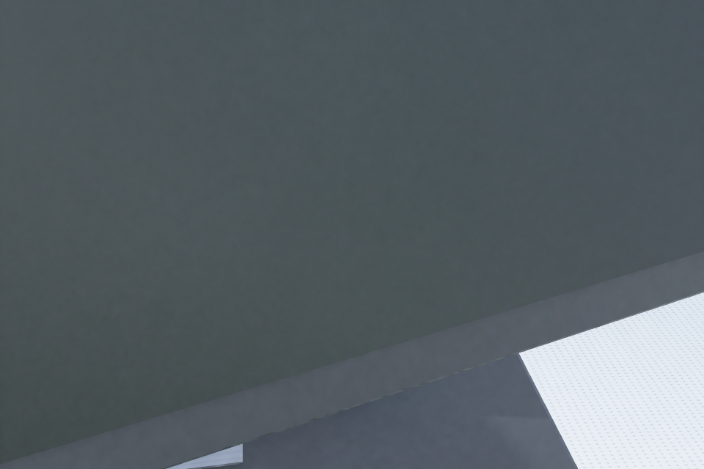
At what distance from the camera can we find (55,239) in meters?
0.268

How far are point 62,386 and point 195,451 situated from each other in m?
0.035

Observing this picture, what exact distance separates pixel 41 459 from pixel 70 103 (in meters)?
0.063

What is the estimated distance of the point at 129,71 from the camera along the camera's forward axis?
26.9cm

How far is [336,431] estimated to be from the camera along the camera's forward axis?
48.3cm

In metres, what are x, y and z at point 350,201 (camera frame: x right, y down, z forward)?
(0.000, -0.006, 0.309)

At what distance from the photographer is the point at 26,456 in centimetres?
27.5

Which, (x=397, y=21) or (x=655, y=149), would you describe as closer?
(x=397, y=21)

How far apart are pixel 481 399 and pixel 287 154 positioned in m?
0.229

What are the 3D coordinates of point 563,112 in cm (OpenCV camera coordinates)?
(4.6, -2.6, 34.3)

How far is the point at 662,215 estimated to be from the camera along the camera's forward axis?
14.77 inches

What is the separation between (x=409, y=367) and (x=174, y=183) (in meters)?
0.077

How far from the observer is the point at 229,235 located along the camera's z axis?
0.957ft

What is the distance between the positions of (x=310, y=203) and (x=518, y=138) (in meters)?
0.056

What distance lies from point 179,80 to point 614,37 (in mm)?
114

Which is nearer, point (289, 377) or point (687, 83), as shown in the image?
point (289, 377)

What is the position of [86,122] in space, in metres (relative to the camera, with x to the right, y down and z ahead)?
(-0.044, -0.019, 0.266)

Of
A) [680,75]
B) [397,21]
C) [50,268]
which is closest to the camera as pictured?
[50,268]

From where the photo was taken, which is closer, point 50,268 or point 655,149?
point 50,268

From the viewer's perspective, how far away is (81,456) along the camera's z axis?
0.929ft

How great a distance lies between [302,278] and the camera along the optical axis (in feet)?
1.004

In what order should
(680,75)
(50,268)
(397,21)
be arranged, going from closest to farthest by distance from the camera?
1. (50,268)
2. (397,21)
3. (680,75)

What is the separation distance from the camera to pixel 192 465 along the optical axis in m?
0.454
